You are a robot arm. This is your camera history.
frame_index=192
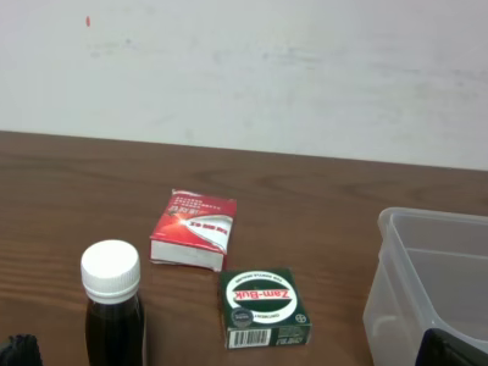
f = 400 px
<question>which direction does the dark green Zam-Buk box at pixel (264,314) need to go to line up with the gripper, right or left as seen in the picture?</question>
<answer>Left</answer>
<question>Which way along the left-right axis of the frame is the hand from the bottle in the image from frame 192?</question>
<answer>Right</answer>
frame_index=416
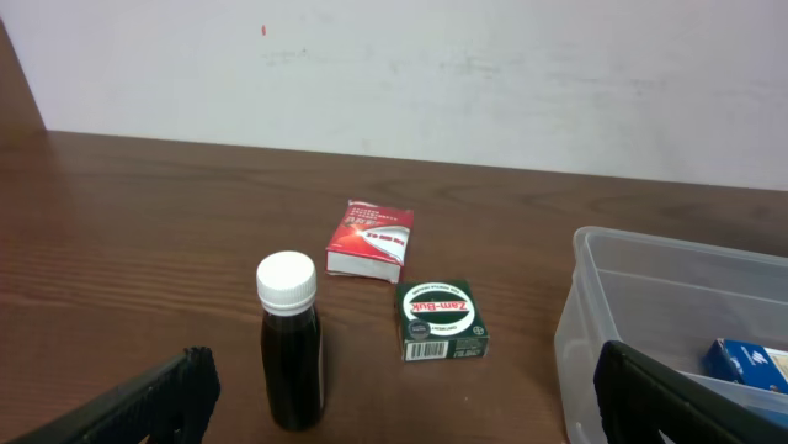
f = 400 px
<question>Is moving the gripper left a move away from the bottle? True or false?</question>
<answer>False</answer>
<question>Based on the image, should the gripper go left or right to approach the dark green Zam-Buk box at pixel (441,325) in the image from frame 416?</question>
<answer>Right</answer>
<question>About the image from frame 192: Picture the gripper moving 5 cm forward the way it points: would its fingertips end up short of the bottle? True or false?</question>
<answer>True</answer>
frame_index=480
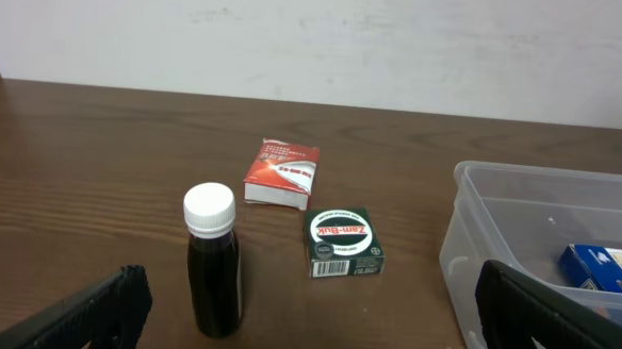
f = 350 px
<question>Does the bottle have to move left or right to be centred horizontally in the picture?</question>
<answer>Right</answer>
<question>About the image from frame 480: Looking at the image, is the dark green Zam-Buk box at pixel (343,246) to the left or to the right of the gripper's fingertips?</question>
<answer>Right</answer>
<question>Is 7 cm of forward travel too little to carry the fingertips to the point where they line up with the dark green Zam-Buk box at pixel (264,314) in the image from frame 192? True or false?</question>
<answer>True</answer>
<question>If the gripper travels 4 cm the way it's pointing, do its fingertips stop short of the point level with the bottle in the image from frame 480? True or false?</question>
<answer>True</answer>
